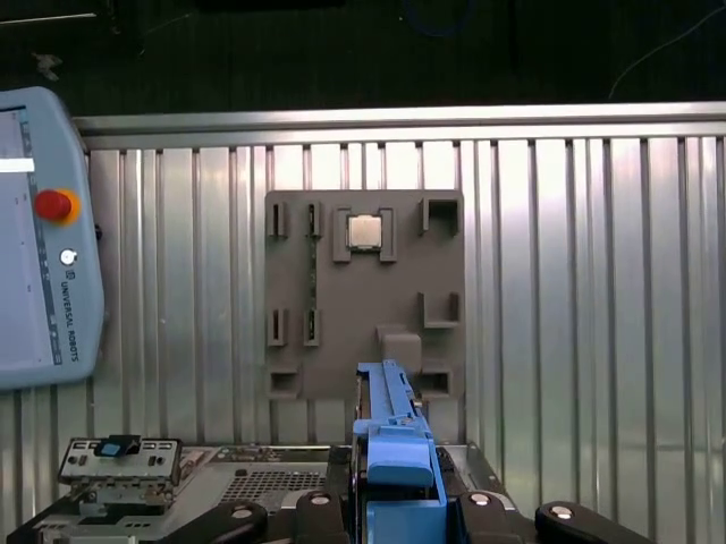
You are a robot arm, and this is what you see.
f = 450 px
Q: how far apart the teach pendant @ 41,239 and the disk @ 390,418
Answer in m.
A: 0.442m
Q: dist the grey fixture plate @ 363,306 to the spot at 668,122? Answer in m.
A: 0.380m
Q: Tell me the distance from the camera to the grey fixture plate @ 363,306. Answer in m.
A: 0.463m
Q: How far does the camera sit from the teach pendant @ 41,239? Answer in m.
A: 0.440m
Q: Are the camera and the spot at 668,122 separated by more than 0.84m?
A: no
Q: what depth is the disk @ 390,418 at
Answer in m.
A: 0.157m
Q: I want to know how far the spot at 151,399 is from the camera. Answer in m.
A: 0.474m
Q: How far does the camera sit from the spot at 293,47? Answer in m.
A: 1.288m
